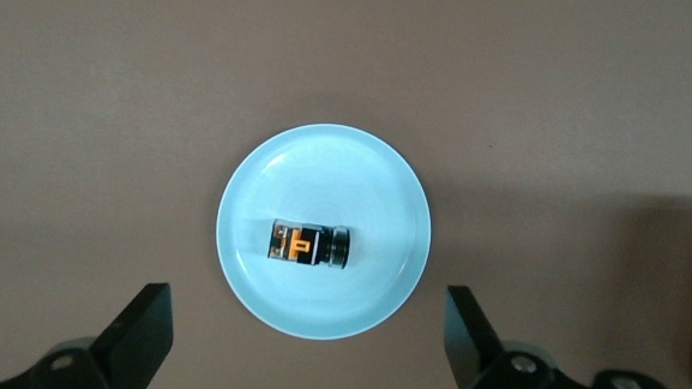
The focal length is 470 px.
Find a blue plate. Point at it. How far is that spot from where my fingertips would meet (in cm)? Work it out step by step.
Where the fingertips would meet: pixel (308, 310), depth ≈ 16.4 cm
Blue plate: pixel (324, 174), depth ≈ 42.0 cm
Forward = object depth - fingertip depth = 42.0 - 16.4 = 25.6 cm
Right of the fingertips ≈ -0.1 cm
Down from the fingertips ≈ -2.6 cm
Straight-line distance = sqrt(forward^2 + right^2 + down^2) = sqrt(25.6^2 + (-0.1)^2 + (-2.6)^2) = 25.7 cm
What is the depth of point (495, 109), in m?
0.437
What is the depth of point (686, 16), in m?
0.450
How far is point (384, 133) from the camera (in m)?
0.430
